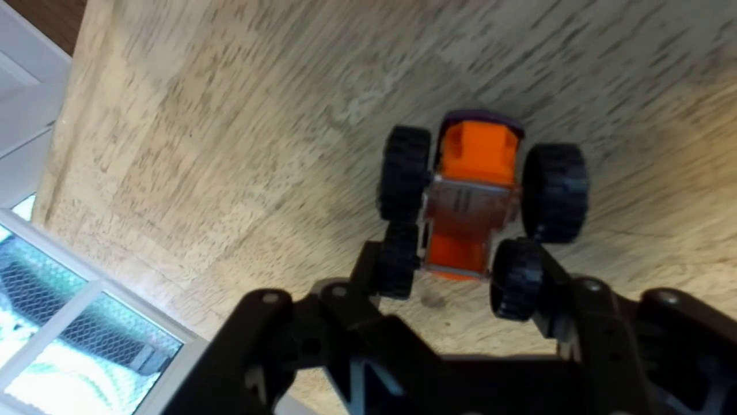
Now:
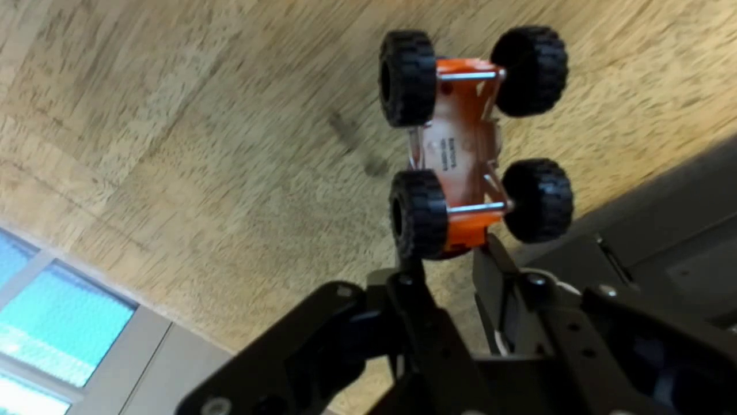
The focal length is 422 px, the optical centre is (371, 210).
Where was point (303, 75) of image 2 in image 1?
[362, 221]
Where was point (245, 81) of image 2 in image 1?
[307, 218]
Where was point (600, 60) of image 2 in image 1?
[706, 256]
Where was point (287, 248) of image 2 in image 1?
hidden
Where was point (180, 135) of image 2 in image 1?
[250, 248]
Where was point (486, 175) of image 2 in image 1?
moved
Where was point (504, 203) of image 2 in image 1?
moved
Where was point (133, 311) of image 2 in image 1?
hidden
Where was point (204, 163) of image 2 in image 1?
[270, 270]
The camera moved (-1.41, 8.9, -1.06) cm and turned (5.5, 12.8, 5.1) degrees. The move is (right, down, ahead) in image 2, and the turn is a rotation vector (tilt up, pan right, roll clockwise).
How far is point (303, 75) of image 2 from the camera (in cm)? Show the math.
Same point in image 1: (362, 221)
Lens distortion: small
With the camera's turn undone = (362, 221) rotated by (-5.5, -12.8, -5.1) degrees = (268, 268)
Shift in y = 268 − 75 = 193 px
Pixels from centre = 268 − 210 = 58 px
Depth = (focal length × move down − pixels from centre × move ahead) / shift = (422 × 8.9 − 58 × (-1.06)) / 193 = (3755.8 − (-61.48)) / 193 = 3817.28 / 193 = 19.8 cm
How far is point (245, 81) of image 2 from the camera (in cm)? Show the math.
Same point in image 1: (307, 218)
Lens distortion: small
With the camera's turn undone = (307, 218) rotated by (-5.5, -12.8, -5.1) degrees = (208, 271)
Shift in y = 271 − 81 = 190 px
Pixels from centre = 271 − 210 = 61 px
Depth = (focal length × move down − pixels from centre × move ahead) / shift = (422 × 8.9 − 61 × (-1.06)) / 190 = (3755.8 − (-64.66)) / 190 = 3820.46 / 190 = 20.1 cm
